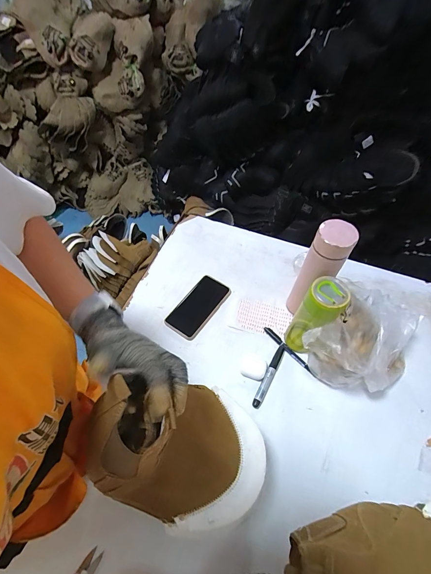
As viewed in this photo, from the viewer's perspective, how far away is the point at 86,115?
1752 millimetres

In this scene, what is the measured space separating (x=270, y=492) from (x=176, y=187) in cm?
165.0

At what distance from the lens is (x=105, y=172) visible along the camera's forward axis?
2.078 m

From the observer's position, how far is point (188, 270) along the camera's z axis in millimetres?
744

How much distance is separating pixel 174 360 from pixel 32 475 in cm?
19.6

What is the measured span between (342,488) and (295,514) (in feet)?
0.300

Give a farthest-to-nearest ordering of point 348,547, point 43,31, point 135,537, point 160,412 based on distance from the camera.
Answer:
point 43,31 → point 135,537 → point 348,547 → point 160,412

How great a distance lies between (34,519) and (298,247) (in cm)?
76.4

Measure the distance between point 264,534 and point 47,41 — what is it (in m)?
2.280

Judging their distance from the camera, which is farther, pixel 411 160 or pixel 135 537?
pixel 411 160

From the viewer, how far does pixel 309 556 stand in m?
0.366

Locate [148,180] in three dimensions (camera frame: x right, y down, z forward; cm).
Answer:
(-46.8, -72.0, 203.3)

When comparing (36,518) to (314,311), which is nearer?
(36,518)

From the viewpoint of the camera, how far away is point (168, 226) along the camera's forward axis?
2063mm

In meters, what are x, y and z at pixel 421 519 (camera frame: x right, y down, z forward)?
(0.282, 0.321, 0.396)

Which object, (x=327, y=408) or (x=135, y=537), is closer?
(x=135, y=537)

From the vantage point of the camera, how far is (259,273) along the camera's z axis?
0.743 metres

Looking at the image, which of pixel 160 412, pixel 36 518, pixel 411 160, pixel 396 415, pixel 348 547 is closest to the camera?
pixel 160 412

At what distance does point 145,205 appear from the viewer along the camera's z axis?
82.00 inches

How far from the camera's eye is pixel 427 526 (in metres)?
0.388

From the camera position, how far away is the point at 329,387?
1.905 feet

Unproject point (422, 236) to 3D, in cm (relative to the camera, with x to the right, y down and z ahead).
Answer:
(94.2, -22.4, 142.5)

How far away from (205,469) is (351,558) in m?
0.229
